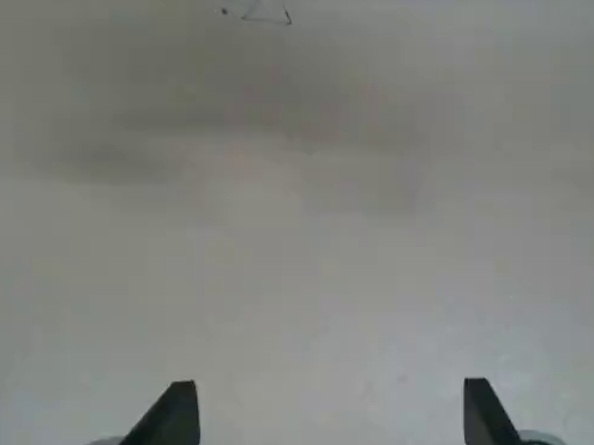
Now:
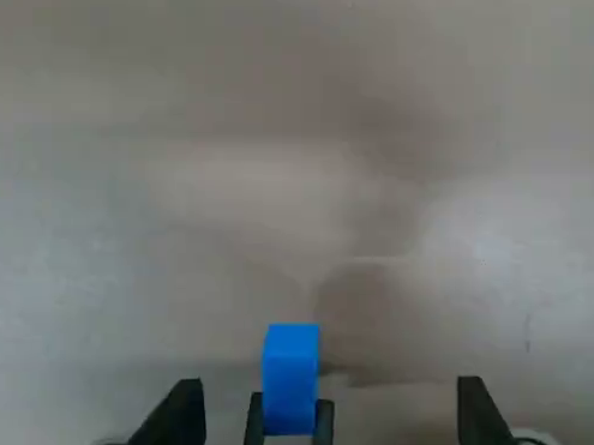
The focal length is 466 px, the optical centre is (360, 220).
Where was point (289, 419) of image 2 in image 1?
out of view
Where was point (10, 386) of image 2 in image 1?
out of view
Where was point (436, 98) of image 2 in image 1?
[451, 434]
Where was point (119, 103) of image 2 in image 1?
[227, 440]
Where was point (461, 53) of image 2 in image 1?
hidden
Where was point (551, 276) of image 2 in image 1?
out of view
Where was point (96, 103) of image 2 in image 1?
[210, 441]
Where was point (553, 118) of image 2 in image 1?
hidden
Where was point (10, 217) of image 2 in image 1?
out of view
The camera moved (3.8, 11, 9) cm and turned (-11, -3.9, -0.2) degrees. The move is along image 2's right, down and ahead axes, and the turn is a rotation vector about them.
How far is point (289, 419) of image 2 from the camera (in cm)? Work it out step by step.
Same point in image 1: out of view, so can't triangulate
Depth by eye ≈ 14.4 cm
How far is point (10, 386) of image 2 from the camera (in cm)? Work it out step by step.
Same point in image 1: out of view, so can't triangulate
Depth by eye ≈ 21.8 cm
